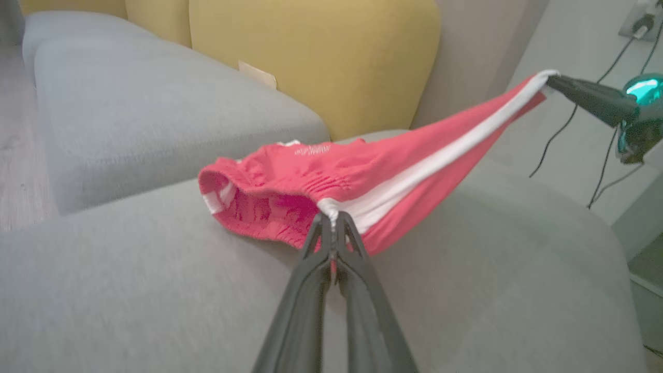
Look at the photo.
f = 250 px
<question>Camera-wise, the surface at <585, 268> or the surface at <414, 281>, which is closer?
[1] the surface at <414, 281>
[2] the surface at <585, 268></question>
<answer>1</answer>
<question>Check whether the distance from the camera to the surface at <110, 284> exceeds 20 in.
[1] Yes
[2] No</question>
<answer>2</answer>
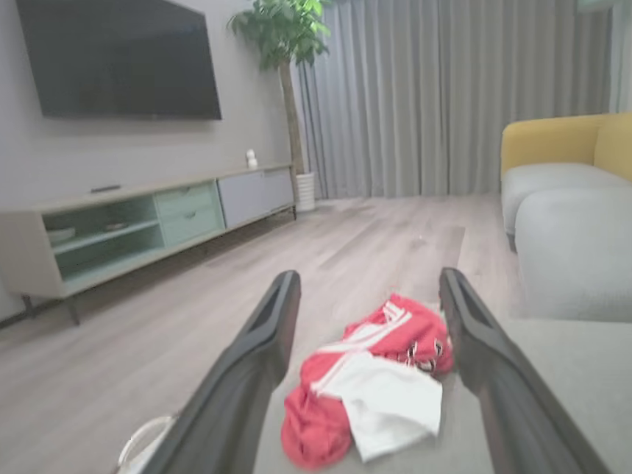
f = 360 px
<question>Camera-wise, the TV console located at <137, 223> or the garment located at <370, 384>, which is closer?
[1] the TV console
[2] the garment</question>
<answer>2</answer>
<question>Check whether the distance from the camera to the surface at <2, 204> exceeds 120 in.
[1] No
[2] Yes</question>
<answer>1</answer>
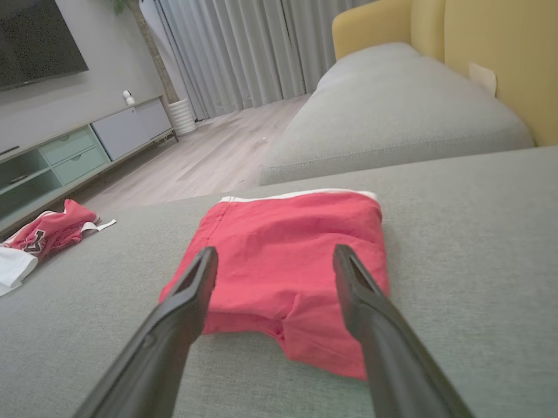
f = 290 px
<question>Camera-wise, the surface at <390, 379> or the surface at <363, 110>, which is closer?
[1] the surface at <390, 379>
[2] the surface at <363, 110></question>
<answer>1</answer>
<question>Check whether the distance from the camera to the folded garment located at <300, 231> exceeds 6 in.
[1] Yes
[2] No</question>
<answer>1</answer>
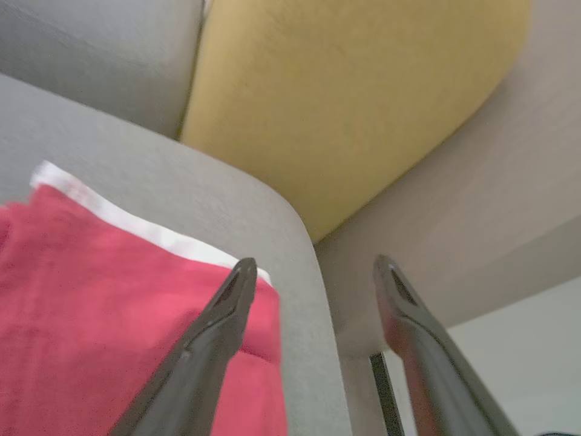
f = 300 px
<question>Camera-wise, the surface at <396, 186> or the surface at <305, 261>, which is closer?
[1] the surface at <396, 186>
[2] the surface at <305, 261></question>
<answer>2</answer>
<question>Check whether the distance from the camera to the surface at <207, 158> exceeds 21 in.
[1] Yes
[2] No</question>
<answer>2</answer>
